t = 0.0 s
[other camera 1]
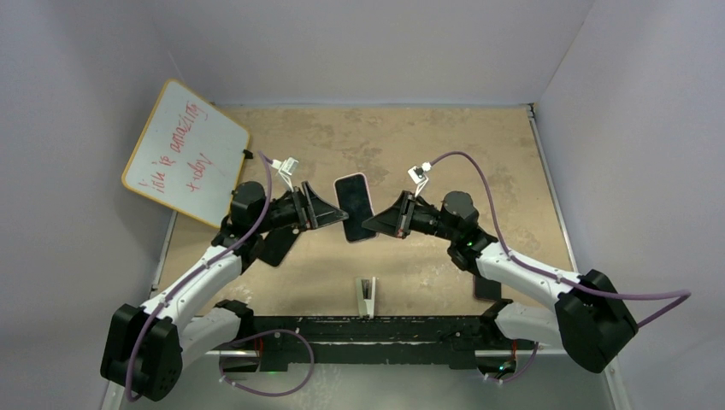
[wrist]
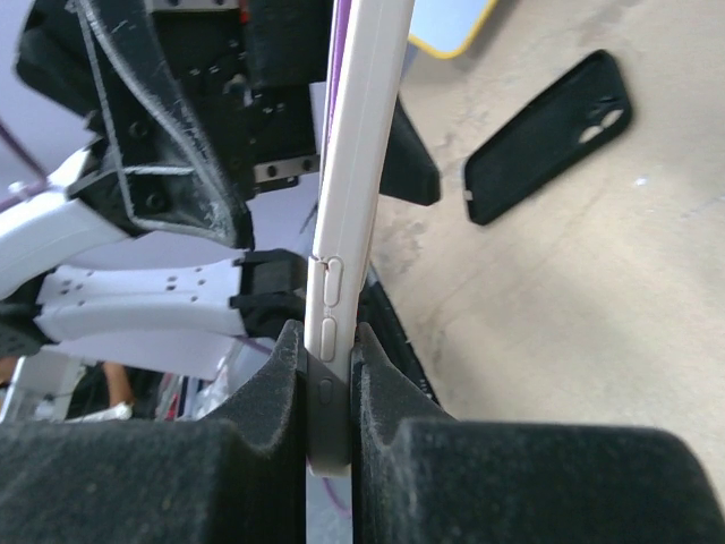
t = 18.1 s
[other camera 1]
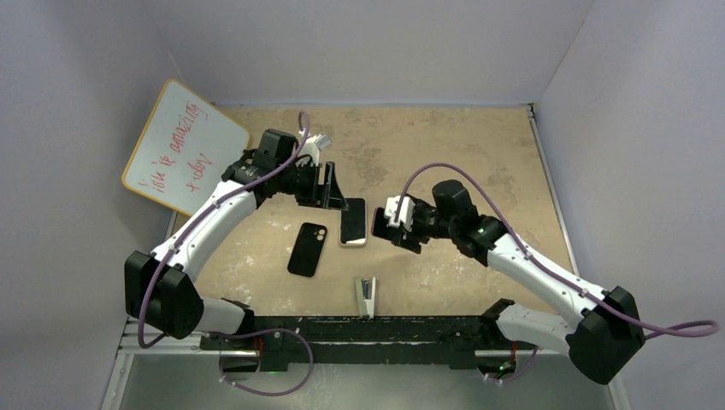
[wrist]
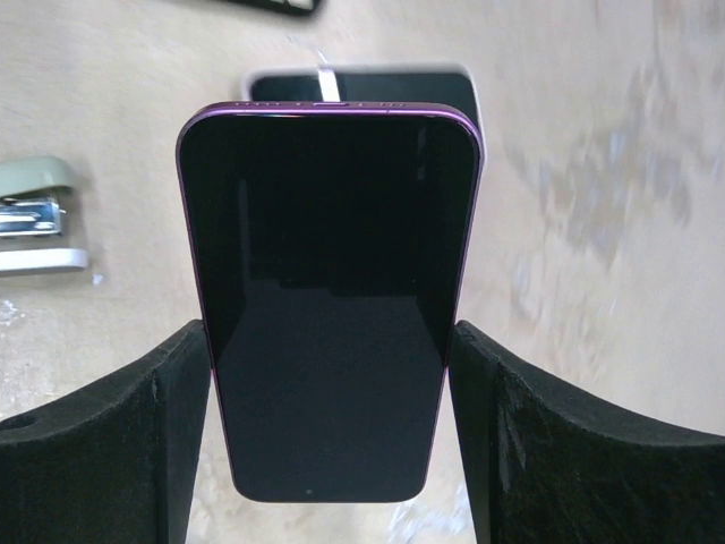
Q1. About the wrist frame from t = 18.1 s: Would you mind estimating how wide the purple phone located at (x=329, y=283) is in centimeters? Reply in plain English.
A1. 7.0cm

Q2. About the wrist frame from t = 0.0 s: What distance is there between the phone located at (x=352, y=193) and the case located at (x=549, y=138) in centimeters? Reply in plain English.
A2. That's roughly 34.0cm.

